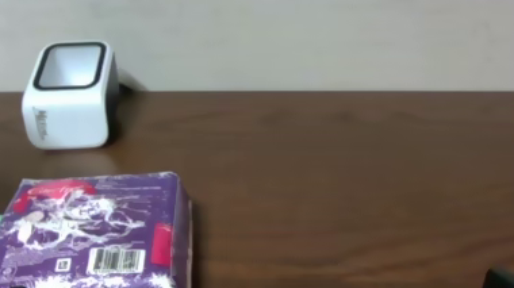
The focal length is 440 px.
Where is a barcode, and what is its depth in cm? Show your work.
Location: (121, 261)
Opposite edges: (89, 260), (144, 260)
Apparent size = 144 - 89 = 55 px
Physical size ≈ 3.1 cm
Distance = focal length · physical size / apparent size = 440 · 3.1 / 55 = 24.8 cm
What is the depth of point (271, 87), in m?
0.608
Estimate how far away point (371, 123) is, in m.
0.520
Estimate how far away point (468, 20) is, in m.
0.550
